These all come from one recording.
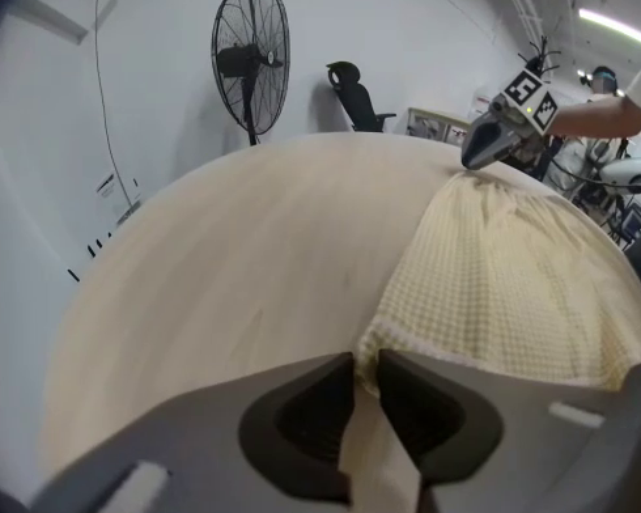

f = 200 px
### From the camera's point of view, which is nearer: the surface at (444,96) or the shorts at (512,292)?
shorts at (512,292)

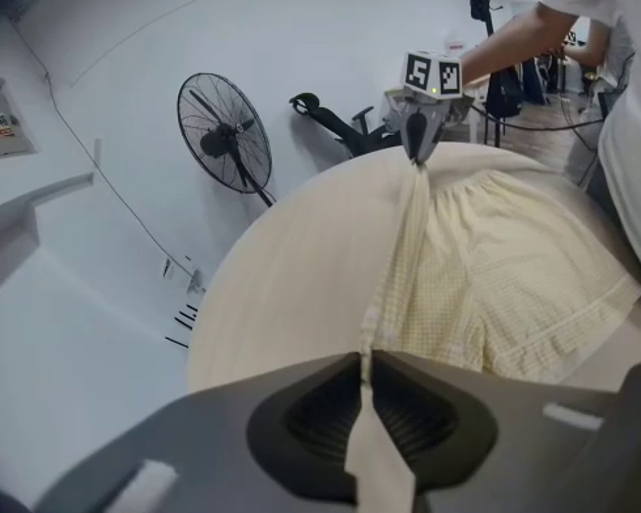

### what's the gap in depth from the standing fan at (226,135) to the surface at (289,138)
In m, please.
0.512

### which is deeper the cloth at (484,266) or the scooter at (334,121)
scooter

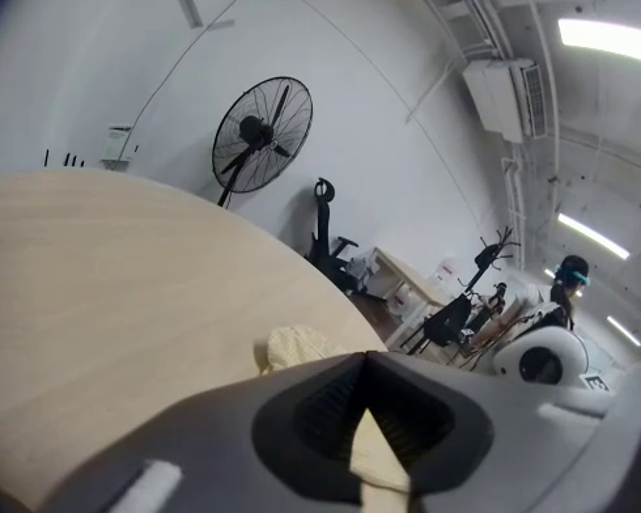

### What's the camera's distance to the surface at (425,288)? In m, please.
1.866

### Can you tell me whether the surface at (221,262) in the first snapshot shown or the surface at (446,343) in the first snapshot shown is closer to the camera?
surface at (446,343) in the first snapshot shown

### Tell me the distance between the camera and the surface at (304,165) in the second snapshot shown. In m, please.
1.699

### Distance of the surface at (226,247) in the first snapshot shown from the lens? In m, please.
0.198

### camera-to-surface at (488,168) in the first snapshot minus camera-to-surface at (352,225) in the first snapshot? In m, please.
0.159

